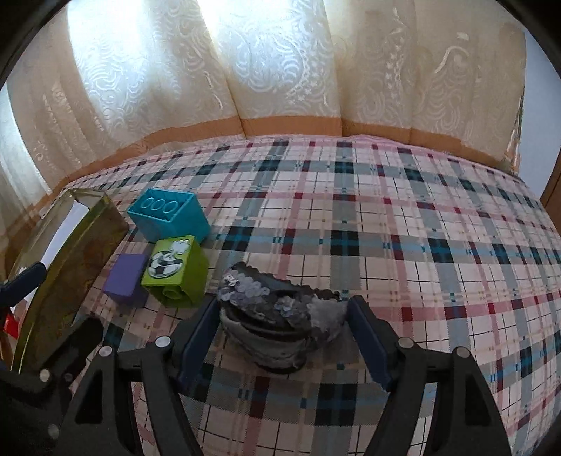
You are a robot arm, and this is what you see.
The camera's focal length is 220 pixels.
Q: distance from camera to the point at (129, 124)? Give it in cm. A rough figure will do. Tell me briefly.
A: The z-distance from the camera to the point at (129, 124) is 28 centimeters.
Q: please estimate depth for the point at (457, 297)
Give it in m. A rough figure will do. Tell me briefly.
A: The camera is separated from the point at (457, 297) by 0.11 meters.
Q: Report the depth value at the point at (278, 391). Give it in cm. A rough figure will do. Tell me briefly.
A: The depth of the point at (278, 391) is 10 centimeters.
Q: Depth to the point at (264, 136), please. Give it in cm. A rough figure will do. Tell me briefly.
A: The distance between the lens and the point at (264, 136) is 29 centimeters.
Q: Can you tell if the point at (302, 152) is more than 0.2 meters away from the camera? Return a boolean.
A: true
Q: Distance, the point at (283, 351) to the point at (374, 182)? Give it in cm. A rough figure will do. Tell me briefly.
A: Measured point to point, the point at (283, 351) and the point at (374, 182) are 18 centimeters apart.
